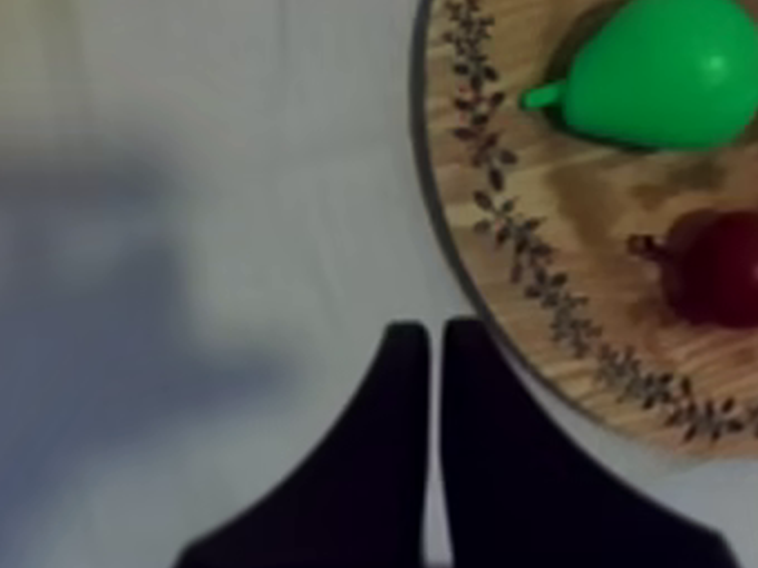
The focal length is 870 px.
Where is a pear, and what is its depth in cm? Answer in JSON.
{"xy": [665, 85], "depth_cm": 32.5}
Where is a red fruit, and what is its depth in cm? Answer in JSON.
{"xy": [743, 257], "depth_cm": 33.6}
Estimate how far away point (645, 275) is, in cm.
37.3
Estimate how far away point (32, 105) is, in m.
0.34
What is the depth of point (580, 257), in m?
0.36
